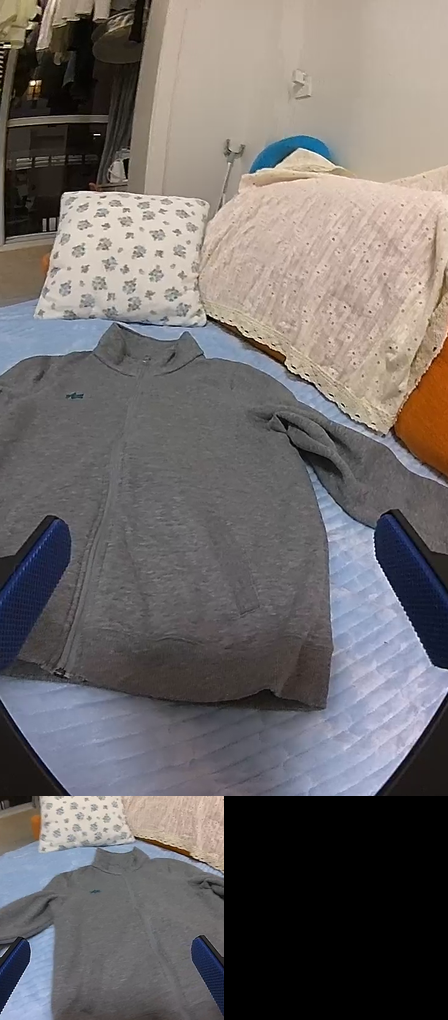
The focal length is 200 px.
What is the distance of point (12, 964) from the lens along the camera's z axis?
91 mm

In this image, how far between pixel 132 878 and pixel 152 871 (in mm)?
88

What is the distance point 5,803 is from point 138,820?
2.199 m

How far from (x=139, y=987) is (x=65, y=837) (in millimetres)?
700

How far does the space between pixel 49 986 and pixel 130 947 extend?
20.2cm

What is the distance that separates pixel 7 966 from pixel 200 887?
0.624 m

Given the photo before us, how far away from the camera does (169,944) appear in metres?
0.447

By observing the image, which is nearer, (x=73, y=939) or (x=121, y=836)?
(x=73, y=939)

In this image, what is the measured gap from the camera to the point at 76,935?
48.6 centimetres

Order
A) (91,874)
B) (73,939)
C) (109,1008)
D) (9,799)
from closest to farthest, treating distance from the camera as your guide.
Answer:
1. (109,1008)
2. (73,939)
3. (91,874)
4. (9,799)

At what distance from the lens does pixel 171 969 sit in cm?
39.3

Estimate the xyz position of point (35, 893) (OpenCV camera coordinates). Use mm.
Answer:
(-238, -42, 590)

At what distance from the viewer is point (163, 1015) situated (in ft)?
1.023

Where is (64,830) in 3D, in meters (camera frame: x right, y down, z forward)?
(-0.210, -0.335, 0.814)

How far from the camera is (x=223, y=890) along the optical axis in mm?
553

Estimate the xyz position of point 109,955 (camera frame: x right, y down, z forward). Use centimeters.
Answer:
(-0.6, 10.7, 44.2)

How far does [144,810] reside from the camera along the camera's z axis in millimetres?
826

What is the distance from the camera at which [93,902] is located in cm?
57.6

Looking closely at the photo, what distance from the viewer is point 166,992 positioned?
35.2 centimetres

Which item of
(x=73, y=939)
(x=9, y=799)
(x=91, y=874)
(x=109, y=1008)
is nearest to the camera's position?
(x=109, y=1008)

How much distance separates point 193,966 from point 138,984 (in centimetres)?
12.1

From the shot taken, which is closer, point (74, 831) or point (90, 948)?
point (90, 948)
